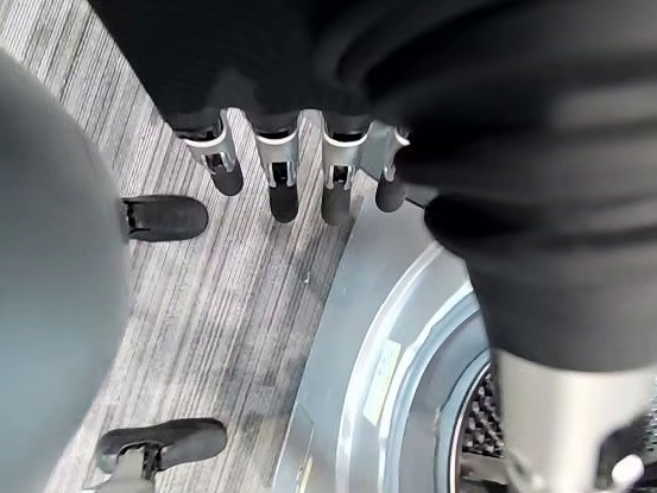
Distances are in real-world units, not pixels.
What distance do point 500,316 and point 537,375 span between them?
1.3 centimetres

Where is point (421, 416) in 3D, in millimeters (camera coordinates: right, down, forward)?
(89, 164, 352)

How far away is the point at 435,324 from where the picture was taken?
1.167 ft

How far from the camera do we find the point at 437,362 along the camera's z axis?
35.4 cm

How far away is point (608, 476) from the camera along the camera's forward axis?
70mm

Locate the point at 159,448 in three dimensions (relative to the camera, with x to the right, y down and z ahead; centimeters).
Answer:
(-21.6, 25.9, 45.5)

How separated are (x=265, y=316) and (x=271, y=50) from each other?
555 millimetres

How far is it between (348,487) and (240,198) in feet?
1.358

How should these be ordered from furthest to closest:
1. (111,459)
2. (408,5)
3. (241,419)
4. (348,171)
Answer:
(241,419) > (111,459) > (348,171) > (408,5)

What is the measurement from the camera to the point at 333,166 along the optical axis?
0.555 feet

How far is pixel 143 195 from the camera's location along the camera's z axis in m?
0.532

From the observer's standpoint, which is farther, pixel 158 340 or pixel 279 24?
pixel 158 340

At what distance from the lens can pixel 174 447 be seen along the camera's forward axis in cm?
46.7

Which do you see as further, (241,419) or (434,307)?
(241,419)

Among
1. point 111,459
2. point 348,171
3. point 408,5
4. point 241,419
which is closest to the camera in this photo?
point 408,5

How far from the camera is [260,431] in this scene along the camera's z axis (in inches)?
23.62

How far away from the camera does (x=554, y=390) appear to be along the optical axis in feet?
0.217

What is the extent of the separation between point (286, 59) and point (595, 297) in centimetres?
6.5

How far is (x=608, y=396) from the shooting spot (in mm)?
62

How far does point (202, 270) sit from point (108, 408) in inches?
9.55

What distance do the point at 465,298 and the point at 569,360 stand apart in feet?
0.965

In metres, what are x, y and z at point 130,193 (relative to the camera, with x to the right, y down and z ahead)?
(-0.282, -0.075, 0.526)

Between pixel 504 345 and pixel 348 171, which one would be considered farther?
pixel 348 171
